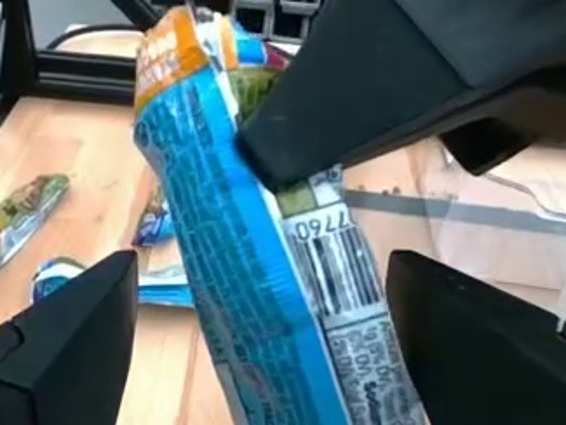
Operator: The blue bar seen at x=235, y=234 further away than point x=20, y=345? Reply YES or NO.
Robot: YES.
Operator: Point x=474, y=215 further away than point x=211, y=93? Reply YES or NO.
Robot: YES.
Operator: Point x=105, y=122 further away than point x=274, y=417? Reply YES or NO.
Robot: YES.
Operator: Point x=72, y=307 further away than point x=101, y=194? Reply YES or NO.
Robot: NO.
Operator: distance point x=72, y=307 and point x=274, y=417
Robot: roughly 39 millimeters
